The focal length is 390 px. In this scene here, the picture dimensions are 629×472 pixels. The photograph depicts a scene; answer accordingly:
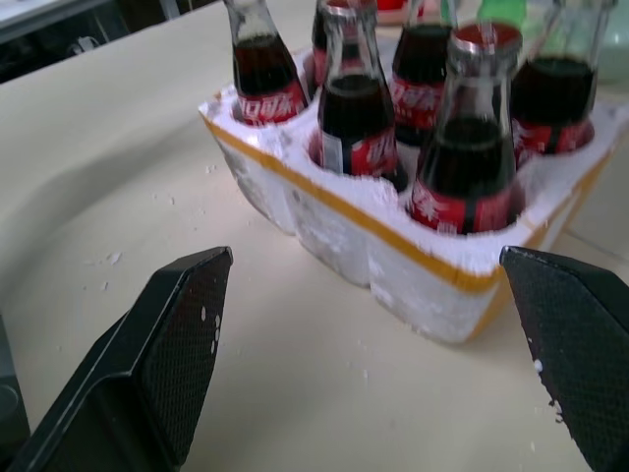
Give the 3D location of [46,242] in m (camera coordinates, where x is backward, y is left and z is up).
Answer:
(-0.376, 0.259, -0.007)

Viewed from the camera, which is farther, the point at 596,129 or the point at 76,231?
the point at 76,231

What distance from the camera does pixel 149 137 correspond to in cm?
47.9

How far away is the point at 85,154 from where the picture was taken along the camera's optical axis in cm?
47.2

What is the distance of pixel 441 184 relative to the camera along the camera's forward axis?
7.62 inches

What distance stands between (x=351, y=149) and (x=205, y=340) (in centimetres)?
18.0

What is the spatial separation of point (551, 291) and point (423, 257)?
0.380 feet

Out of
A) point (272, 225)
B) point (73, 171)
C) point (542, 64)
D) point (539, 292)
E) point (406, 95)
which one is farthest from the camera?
point (73, 171)

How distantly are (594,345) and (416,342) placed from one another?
8.04 inches

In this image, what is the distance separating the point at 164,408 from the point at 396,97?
0.855 feet

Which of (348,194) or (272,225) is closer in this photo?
(348,194)

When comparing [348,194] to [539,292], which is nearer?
[539,292]

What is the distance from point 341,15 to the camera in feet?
0.639

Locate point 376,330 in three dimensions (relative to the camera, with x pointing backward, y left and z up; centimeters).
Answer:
(-27.2, -4.7, -6.7)

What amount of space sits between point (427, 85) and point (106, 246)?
0.310m

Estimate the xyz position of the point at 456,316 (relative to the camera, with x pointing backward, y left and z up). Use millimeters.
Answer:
(-221, -84, -46)

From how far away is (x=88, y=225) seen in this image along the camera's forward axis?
38.5 cm

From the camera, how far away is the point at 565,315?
74 mm

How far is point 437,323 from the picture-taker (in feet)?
0.786

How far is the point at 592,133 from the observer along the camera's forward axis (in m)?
0.233

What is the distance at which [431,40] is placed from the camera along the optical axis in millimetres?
251

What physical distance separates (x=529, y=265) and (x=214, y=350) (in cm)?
7.4

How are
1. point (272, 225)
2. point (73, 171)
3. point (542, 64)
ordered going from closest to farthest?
point (542, 64) < point (272, 225) < point (73, 171)
